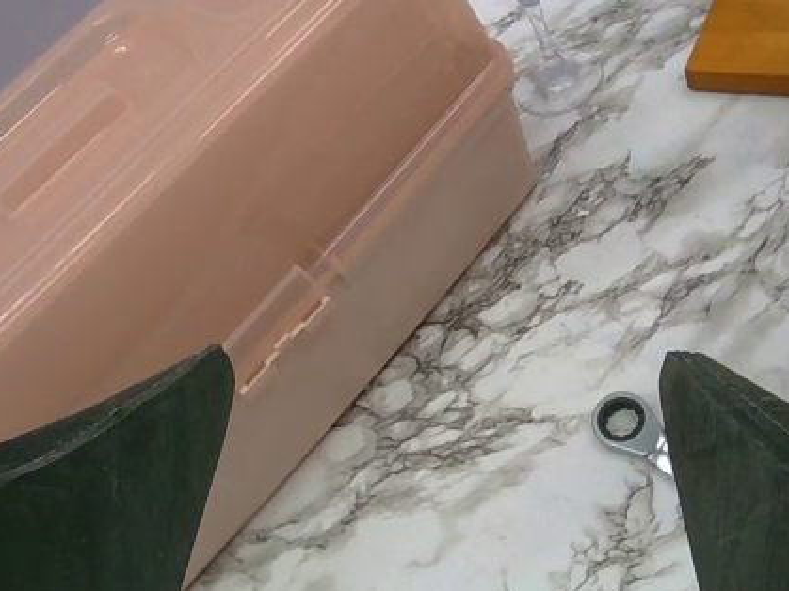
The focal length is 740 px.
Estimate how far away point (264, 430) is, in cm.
41.5
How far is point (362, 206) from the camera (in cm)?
39.8
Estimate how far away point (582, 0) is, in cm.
61.8
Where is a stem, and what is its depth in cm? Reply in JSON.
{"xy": [528, 2], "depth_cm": 51.3}
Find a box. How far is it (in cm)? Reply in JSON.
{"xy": [260, 159], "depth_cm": 35.4}
